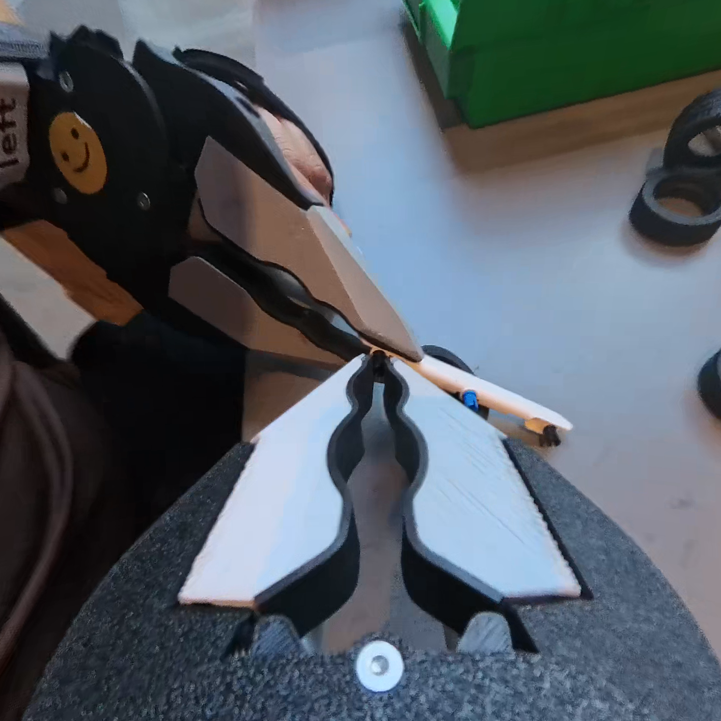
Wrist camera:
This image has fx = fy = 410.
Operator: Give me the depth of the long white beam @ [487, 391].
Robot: 6.2 inches
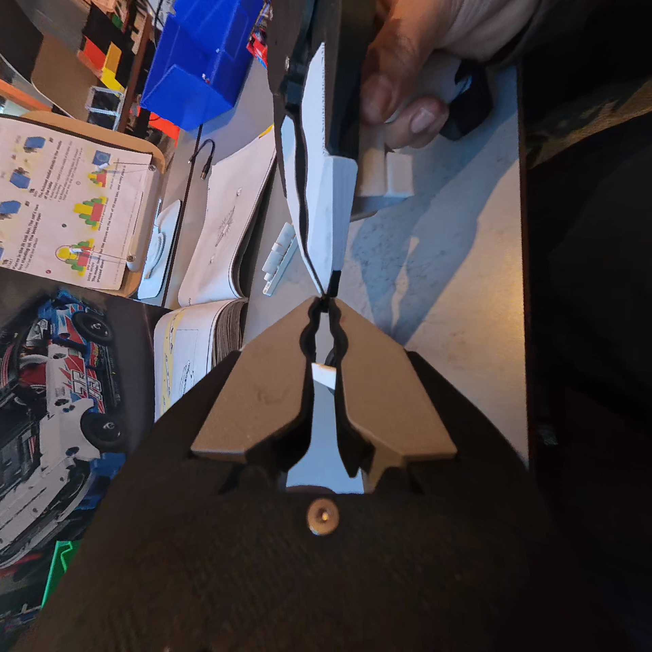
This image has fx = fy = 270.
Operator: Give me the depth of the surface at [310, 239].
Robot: 5.4 inches
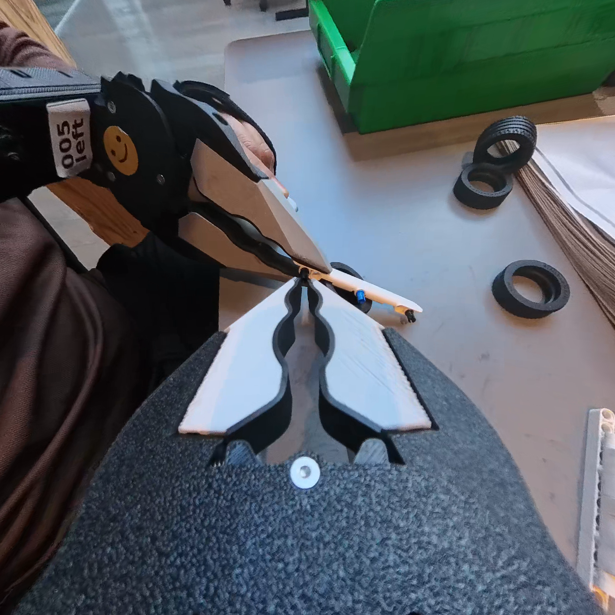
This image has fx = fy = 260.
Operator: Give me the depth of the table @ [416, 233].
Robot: 8.8 inches
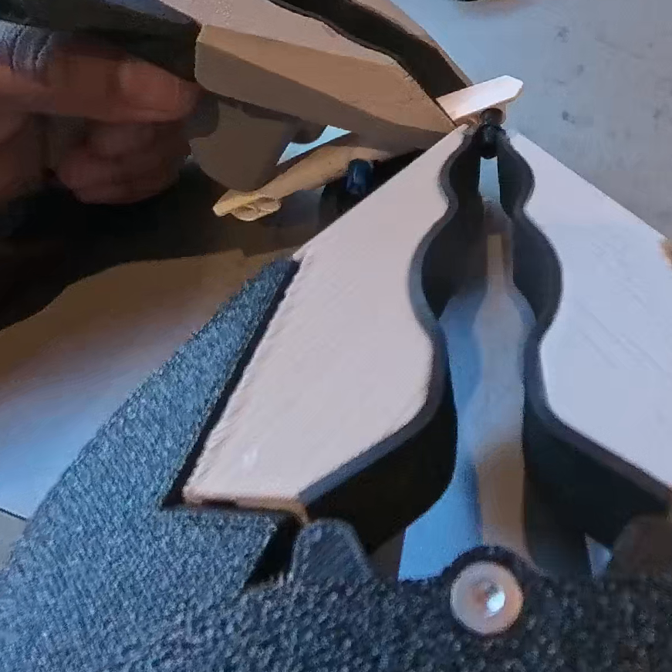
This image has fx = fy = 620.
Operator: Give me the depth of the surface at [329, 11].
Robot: 6.3 inches
